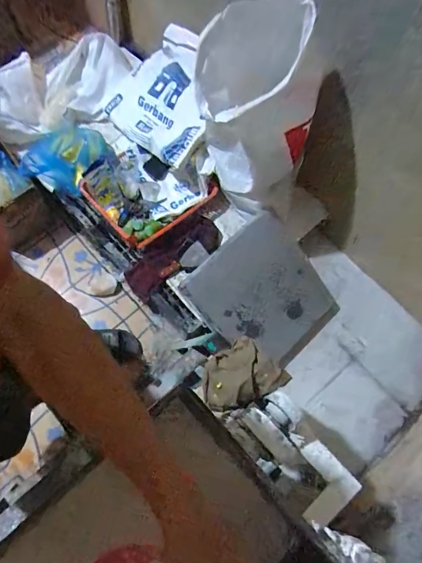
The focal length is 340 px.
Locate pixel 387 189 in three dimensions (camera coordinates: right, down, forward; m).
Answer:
(0.638, -0.315, 1.399)

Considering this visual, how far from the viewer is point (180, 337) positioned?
1.27 meters

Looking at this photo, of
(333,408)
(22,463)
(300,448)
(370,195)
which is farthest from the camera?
(370,195)

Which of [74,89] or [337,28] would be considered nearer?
[337,28]

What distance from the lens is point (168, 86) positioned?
1.32 metres

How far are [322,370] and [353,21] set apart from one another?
1.04m

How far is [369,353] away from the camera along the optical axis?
55.44 inches

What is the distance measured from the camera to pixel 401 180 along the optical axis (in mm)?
1343

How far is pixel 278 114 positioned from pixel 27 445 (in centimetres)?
141.6

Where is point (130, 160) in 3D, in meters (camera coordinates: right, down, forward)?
(-0.320, -0.440, 1.336)

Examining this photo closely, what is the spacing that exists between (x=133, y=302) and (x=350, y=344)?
0.89 metres

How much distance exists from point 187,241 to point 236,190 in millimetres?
251

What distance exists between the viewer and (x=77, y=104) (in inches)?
58.03

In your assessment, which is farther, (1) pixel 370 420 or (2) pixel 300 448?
(1) pixel 370 420

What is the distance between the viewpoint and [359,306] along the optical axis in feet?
5.01

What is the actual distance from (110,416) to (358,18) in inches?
50.64

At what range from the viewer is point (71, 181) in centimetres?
130.2

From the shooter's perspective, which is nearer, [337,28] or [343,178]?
[337,28]

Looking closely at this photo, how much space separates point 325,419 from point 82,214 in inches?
48.22

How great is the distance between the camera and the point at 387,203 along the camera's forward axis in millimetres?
1427

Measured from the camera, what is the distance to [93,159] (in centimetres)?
128.0

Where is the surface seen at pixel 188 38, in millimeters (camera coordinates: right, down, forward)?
(-103, -876, 1408)

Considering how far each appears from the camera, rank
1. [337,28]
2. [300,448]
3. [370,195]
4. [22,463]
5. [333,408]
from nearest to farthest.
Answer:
[300,448] < [337,28] < [22,463] < [333,408] < [370,195]
